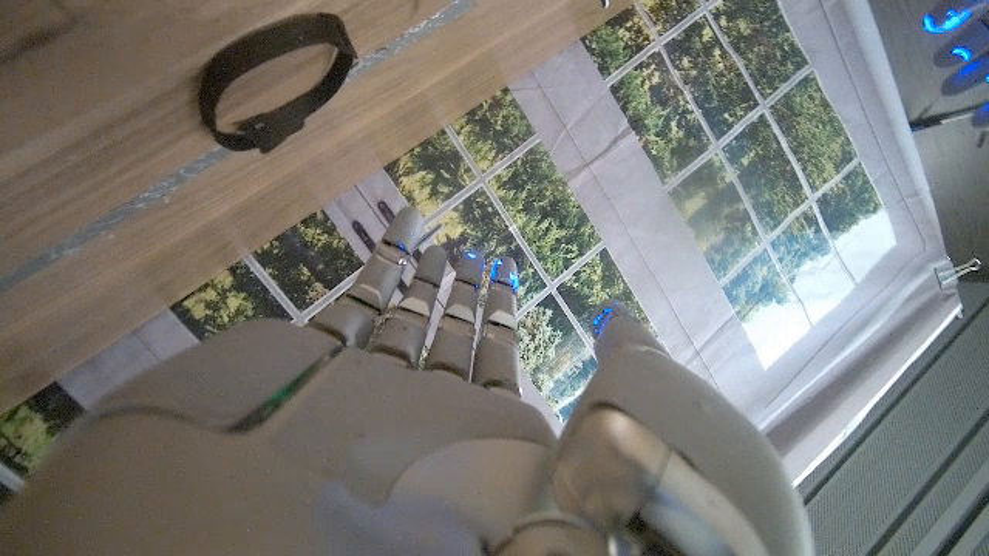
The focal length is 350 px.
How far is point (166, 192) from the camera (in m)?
0.23
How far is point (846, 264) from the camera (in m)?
0.69
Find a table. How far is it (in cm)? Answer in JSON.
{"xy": [93, 155], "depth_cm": 17.1}
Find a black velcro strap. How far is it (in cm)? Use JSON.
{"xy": [278, 77], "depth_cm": 20.4}
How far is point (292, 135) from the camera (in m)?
0.27
